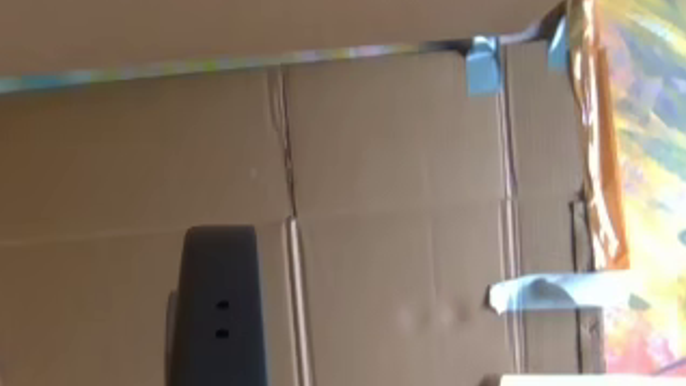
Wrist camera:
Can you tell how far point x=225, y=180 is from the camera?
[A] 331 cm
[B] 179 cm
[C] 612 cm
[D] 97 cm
D
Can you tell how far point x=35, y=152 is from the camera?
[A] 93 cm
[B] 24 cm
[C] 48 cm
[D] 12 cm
A
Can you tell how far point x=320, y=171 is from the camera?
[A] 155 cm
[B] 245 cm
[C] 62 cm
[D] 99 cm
D
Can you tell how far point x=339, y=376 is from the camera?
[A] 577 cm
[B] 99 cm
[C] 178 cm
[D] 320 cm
B
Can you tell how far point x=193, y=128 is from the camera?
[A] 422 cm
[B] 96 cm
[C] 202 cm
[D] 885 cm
B
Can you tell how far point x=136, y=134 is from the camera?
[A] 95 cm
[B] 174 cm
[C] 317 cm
A
